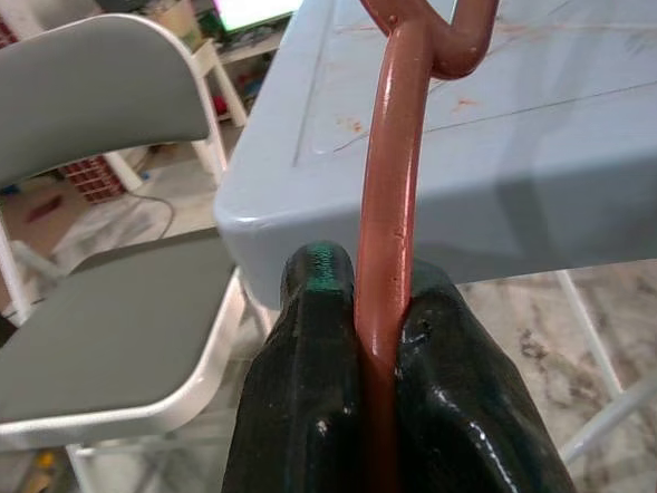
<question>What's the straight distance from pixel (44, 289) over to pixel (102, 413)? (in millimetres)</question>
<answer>492 mm</answer>
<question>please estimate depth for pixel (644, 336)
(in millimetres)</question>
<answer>Depth: 849 mm.</answer>
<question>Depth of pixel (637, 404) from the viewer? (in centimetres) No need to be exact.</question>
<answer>Its depth is about 62 cm.</answer>
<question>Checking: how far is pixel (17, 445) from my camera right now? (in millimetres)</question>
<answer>The depth is 618 mm.</answer>
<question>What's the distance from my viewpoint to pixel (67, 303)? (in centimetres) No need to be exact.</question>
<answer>Roughly 82 cm from the viewpoint.</answer>
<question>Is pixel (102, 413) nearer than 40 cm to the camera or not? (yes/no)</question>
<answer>No</answer>
